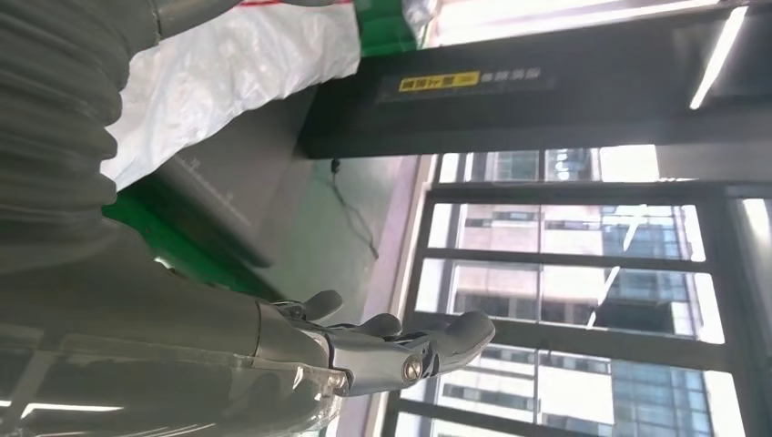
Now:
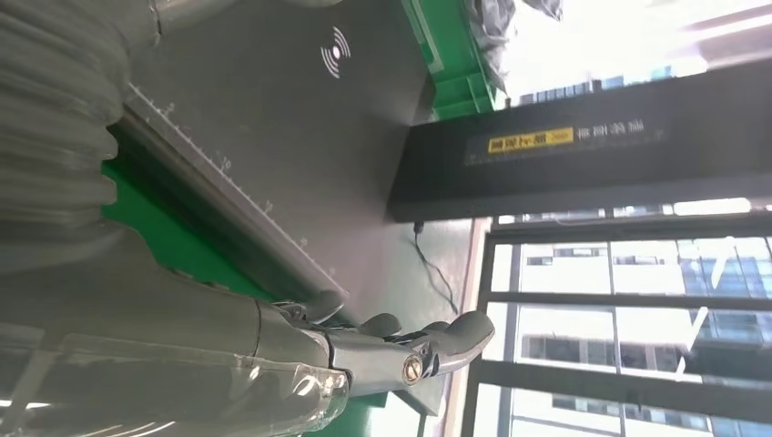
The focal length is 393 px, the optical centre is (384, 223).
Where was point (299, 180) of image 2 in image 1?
hidden
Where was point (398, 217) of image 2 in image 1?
[309, 152]
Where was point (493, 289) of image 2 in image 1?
[430, 245]
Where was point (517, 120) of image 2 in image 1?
[427, 62]
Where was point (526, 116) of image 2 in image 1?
[435, 59]
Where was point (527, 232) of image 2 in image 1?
[466, 192]
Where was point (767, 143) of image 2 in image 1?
[633, 94]
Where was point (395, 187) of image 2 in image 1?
[308, 122]
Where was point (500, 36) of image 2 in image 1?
out of view
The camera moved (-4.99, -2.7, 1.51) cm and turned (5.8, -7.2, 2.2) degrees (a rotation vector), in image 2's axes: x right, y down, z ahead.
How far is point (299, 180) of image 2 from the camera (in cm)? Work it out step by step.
In image 1: hidden, so can't triangulate
Estimated depth ~ 34.6 cm
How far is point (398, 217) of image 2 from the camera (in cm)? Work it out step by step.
In image 1: (309, 152)
Lens distortion: small
Corrected for the turn = (309, 152) rotated by (-5.8, 7.2, -2.2) degrees = (358, 195)
Parallax in x = 358 - 398 = -40 px
Pixels from centre = 358 - 384 = -26 px
Depth = (focal length * move right - pixels from centre * move ahead) / parallax = (393 * (-4.99) - (-26) * 1.51) / (-40) = (-1961.07 - (-39.26)) / (-40) = -1921.81 / (-40) = 48.0 cm
